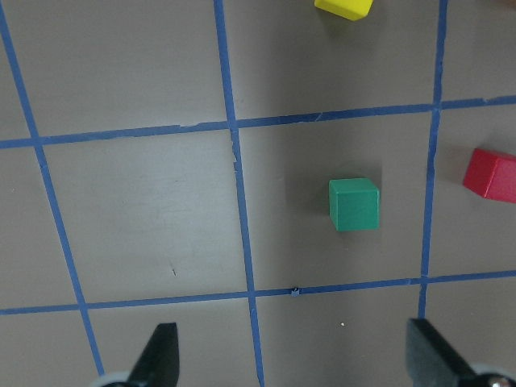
1. How far back from the lens is the red block? Reply in plain English.
Along the camera's viewing axis, the red block is 42.3 centimetres out.
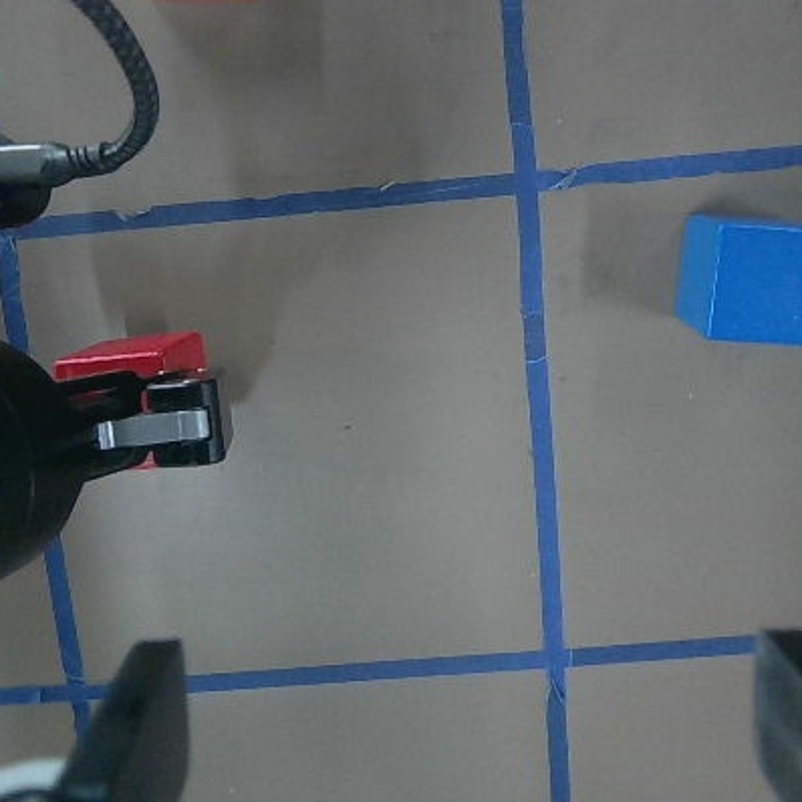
2. How far back from the lens is the blue block? Reply in plain English.
Along the camera's viewing axis, the blue block is 38.4 centimetres out.
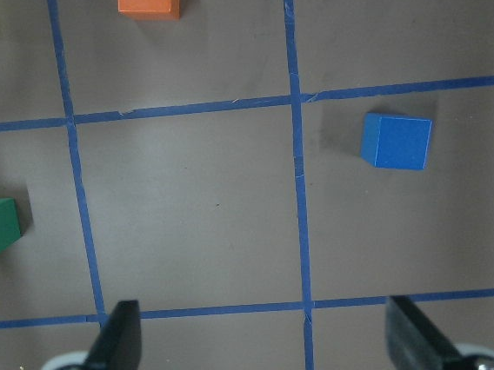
3. How far back from the lens is the blue block? Reply in plain English.
Along the camera's viewing axis, the blue block is 38.0 centimetres out.
